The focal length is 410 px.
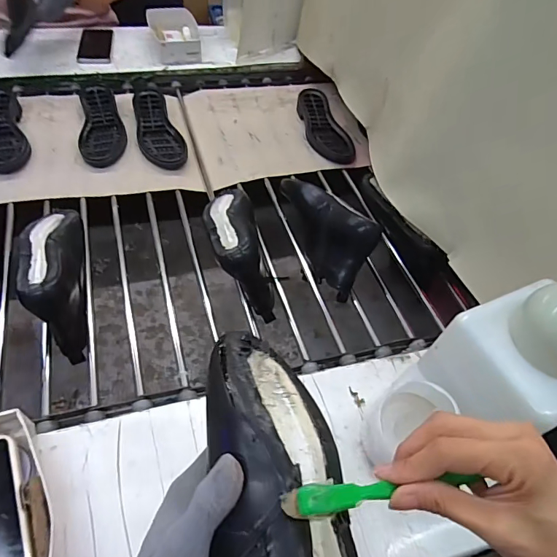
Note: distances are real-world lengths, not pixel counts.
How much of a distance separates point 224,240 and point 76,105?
0.585 m

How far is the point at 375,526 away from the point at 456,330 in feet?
0.753

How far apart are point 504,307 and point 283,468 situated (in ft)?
1.009

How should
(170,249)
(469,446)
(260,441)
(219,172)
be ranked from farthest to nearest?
1. (170,249)
2. (219,172)
3. (260,441)
4. (469,446)

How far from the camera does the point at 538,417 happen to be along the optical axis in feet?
1.246

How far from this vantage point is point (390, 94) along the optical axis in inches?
29.50

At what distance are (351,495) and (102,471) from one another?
33.5 centimetres

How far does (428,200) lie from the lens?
653mm

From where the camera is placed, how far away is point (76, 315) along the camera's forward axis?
595 millimetres

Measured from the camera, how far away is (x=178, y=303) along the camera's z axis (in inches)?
32.96

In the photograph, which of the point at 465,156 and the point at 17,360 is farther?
the point at 17,360

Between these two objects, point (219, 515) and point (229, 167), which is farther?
point (229, 167)

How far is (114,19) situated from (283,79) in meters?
0.642

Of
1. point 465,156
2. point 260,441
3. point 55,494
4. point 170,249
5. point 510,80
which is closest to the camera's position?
point 260,441

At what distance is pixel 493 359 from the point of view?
411mm

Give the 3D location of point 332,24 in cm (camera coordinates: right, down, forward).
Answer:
(11.9, -55.9, 90.0)

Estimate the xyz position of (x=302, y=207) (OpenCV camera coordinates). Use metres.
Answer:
(0.042, -0.127, 0.730)

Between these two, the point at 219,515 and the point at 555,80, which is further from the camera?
the point at 555,80

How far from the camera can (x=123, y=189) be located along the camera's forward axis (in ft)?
2.564

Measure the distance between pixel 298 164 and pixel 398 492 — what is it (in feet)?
2.414

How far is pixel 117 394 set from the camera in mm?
710

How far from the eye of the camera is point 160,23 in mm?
1091

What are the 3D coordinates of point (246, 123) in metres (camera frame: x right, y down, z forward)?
(-0.074, -0.362, 0.957)
